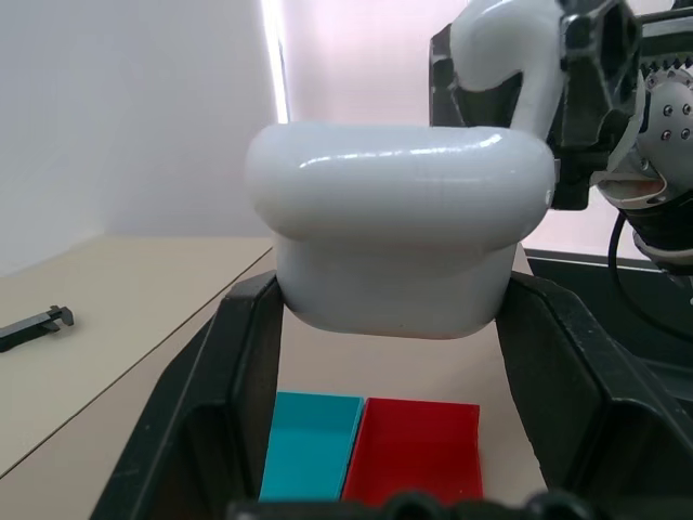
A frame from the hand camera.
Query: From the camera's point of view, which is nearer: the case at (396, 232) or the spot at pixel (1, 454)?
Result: case at (396, 232)
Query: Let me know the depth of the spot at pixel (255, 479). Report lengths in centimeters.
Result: 6.9
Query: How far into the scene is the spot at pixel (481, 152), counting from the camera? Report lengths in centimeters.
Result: 6.6
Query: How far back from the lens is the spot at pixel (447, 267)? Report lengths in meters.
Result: 0.083
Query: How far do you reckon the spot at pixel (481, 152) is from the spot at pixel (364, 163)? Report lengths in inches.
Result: 0.7
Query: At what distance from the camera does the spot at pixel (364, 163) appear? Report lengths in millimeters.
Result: 67
